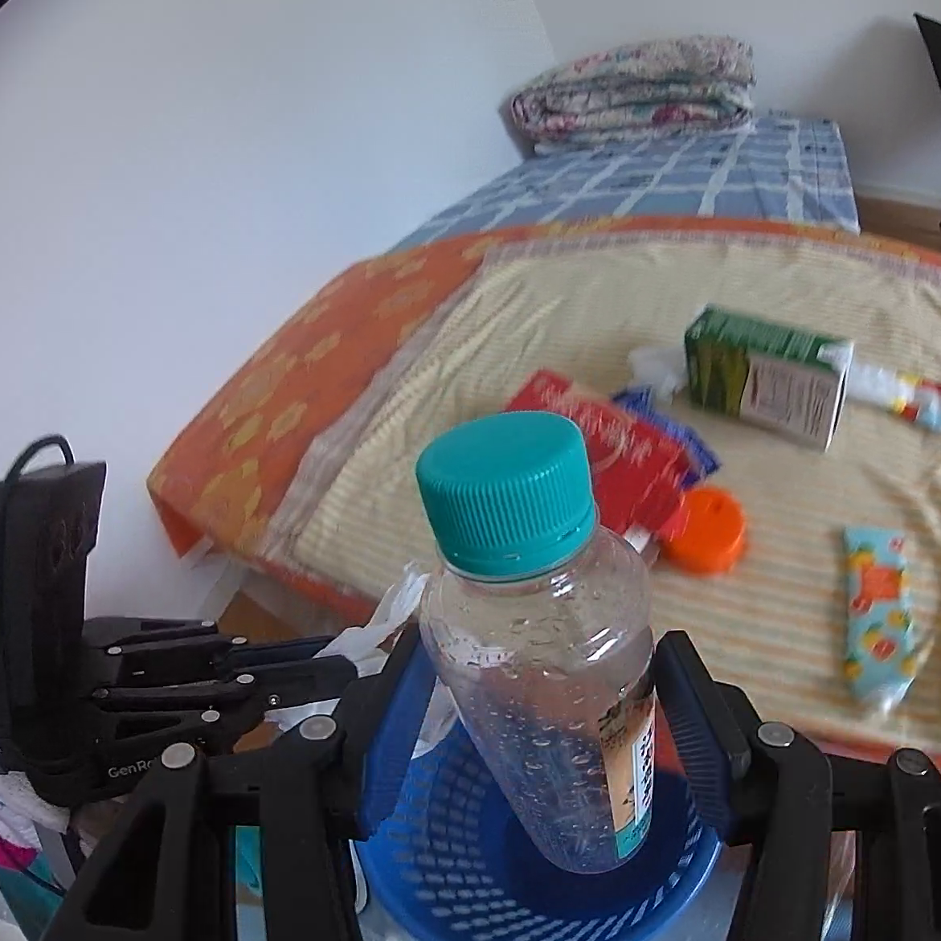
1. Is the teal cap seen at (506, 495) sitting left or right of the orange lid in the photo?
left
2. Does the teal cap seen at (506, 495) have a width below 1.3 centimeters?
no
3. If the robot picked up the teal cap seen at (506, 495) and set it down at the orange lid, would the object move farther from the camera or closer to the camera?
farther
